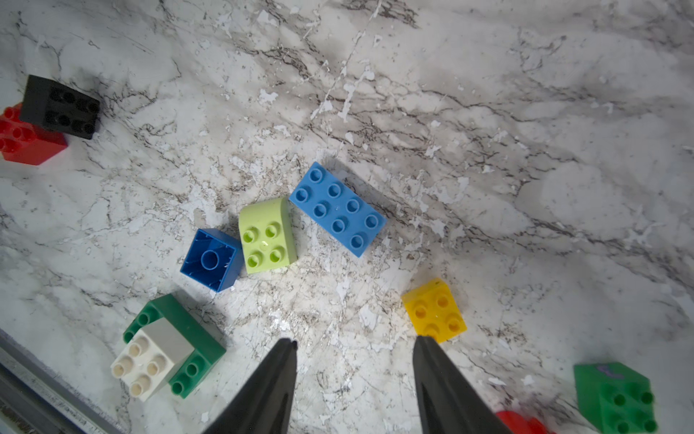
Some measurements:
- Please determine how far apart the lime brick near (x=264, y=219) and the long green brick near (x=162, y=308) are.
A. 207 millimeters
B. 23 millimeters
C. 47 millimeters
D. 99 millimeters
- D
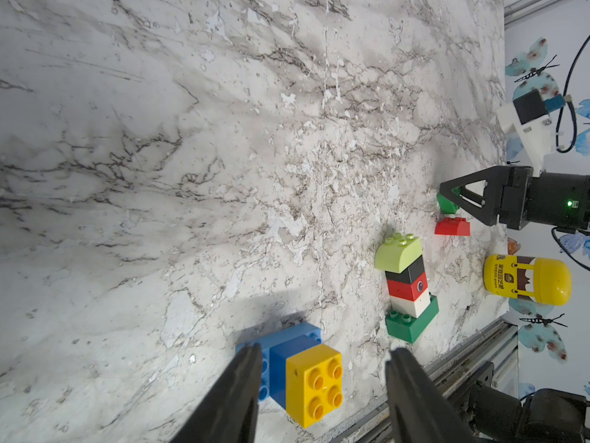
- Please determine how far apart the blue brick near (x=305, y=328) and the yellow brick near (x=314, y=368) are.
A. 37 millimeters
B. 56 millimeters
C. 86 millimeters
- B
